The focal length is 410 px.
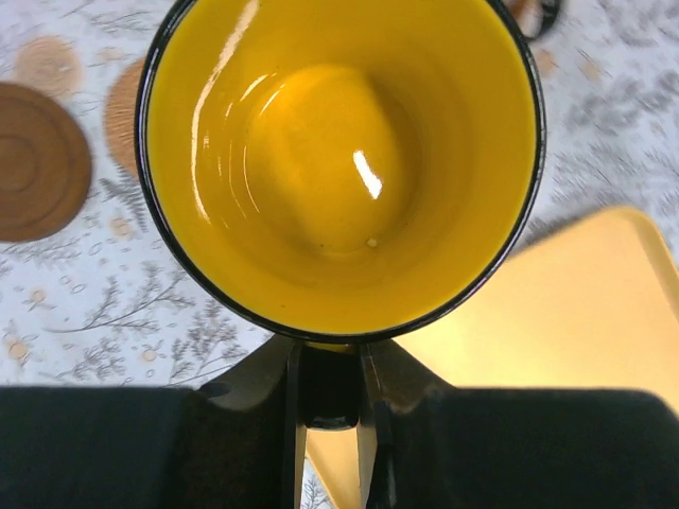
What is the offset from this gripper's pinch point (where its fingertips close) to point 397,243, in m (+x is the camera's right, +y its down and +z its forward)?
(0.021, -0.024, -0.021)

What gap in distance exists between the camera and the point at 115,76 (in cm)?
29.0

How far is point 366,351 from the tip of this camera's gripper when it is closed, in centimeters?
5.1

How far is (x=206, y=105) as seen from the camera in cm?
10.3

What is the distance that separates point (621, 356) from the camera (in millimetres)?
316

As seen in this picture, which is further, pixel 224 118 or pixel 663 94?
pixel 663 94

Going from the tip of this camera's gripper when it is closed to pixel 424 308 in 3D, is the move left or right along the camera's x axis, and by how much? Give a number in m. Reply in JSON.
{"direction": "right", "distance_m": 0.023}

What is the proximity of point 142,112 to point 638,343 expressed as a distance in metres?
0.368

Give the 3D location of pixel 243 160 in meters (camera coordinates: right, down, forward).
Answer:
(-0.030, -0.030, 0.125)

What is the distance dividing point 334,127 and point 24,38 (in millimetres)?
292

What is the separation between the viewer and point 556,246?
0.310 metres

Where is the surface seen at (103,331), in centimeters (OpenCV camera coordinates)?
(-17.4, 5.2, 29.8)

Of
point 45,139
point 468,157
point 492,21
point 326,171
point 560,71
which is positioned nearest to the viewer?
point 492,21

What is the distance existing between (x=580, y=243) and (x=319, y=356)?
278mm

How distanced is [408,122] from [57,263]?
11.14 inches

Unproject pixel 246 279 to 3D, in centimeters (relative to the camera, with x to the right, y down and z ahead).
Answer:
(-2.4, 0.5, 10.4)

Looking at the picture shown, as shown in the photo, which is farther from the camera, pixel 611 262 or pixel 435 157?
pixel 611 262

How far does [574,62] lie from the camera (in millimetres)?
308

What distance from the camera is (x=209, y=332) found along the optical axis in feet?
0.990

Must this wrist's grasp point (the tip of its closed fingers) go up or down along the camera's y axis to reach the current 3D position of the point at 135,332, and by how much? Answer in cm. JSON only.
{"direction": "down", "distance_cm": 3.4}

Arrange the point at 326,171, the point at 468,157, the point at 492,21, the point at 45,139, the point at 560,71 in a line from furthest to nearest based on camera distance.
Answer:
the point at 560,71, the point at 45,139, the point at 326,171, the point at 468,157, the point at 492,21

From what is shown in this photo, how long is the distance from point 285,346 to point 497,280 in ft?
0.803

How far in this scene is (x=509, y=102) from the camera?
0.306ft

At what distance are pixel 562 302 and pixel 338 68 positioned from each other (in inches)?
10.57

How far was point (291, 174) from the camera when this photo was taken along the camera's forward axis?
13.1 cm

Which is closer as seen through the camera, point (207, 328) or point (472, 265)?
point (472, 265)

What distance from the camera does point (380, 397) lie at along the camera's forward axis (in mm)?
70
